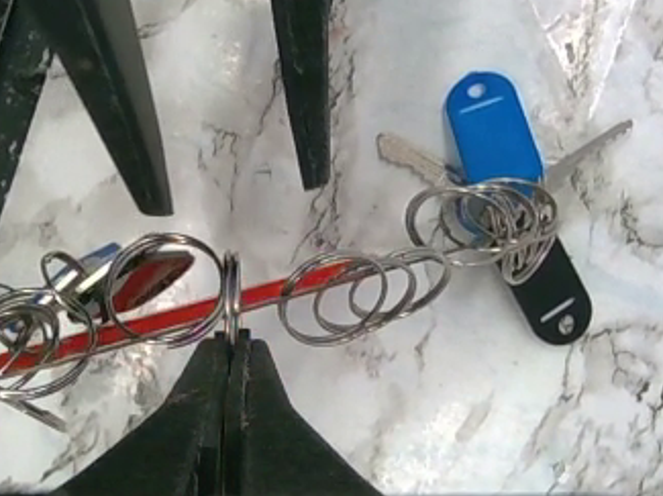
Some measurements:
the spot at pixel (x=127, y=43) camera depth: 135 mm
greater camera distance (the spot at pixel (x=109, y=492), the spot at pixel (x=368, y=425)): the spot at pixel (x=368, y=425)
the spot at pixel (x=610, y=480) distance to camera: 270 mm
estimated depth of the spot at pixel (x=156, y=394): 283 mm
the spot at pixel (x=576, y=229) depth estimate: 265 mm
